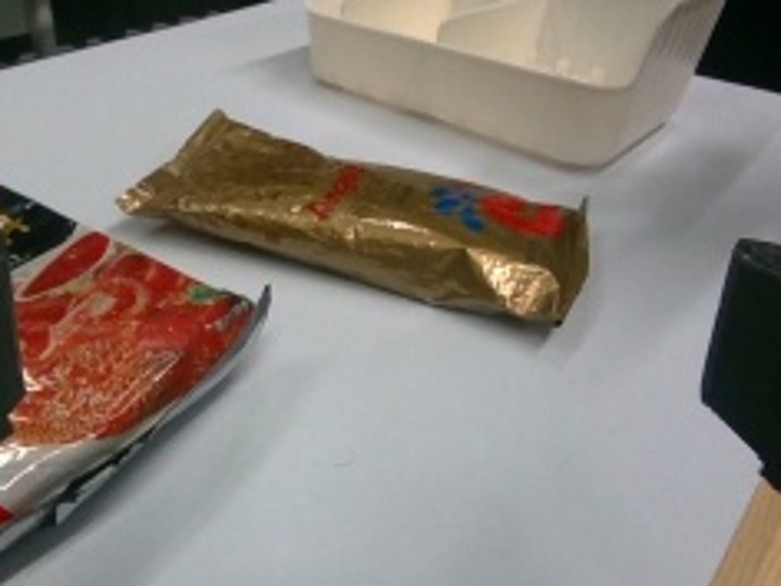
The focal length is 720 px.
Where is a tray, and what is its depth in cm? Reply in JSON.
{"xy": [521, 91], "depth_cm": 38.8}
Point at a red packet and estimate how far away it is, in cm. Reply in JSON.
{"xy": [91, 339], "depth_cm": 21.1}
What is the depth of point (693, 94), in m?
0.506
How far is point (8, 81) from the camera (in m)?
0.495
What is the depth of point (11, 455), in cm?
17.7
